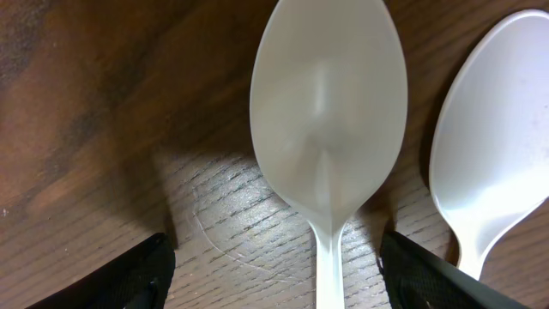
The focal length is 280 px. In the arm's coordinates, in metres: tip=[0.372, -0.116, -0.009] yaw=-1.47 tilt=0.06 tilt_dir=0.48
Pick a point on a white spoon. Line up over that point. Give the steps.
White spoon: at (489, 172)
Spot straight below the gripper: (271, 246)
Error right in the picture ≈ 0.066 m
Error up in the picture ≈ 0.032 m
Picture right, in the arm's axes = (cos(yaw), sin(yaw)) = (cos(-1.47), sin(-1.47)) = (0.101, -0.995)
Picture up, in the arm's axes = (-sin(yaw), cos(yaw)) = (0.995, 0.101)
Move = error right × picture right + error up × picture up = 0.066 × (0.101, -0.995) + 0.032 × (0.995, 0.101) = (0.039, -0.062) m
New position = tip + move = (0.372, -0.116) + (0.039, -0.062) = (0.411, -0.178) m
Length of the move = √(0.039² + (-0.062)²) = 0.073 m
Already lined up (within 0.02 m)? 0.073 ≥ 0.02, so no
